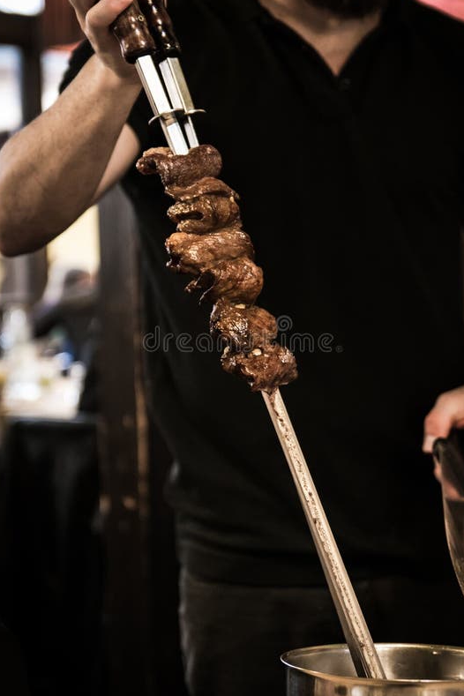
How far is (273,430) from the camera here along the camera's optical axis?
134cm

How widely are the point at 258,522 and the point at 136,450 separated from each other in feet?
3.56

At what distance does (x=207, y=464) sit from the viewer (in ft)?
4.49

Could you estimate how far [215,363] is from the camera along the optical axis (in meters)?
1.36

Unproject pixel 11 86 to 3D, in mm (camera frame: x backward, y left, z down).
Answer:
(-7122, 1713, -2032)

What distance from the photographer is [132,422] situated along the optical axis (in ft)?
7.82

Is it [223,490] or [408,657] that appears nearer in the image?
[408,657]

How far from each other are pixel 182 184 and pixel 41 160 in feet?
1.19

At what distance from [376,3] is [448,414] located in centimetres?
66

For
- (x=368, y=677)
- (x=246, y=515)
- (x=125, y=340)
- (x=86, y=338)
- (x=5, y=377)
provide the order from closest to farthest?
(x=368, y=677) < (x=246, y=515) < (x=125, y=340) < (x=5, y=377) < (x=86, y=338)

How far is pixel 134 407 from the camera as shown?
2381 millimetres

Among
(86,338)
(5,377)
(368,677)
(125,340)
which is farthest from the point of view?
(86,338)

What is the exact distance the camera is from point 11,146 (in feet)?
3.95

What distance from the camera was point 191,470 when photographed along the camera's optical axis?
1.38 m

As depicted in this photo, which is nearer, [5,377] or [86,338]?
[5,377]

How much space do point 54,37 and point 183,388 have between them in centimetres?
210

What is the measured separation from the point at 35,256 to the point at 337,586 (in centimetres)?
608

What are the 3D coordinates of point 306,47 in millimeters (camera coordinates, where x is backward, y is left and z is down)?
(-1421, -116, -469)

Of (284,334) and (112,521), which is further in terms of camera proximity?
(112,521)

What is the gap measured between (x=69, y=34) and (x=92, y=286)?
109 inches

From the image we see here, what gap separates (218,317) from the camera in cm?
88

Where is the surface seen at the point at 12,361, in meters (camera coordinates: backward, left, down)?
(-4.16, 0.99, 0.06)

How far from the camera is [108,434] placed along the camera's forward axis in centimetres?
244
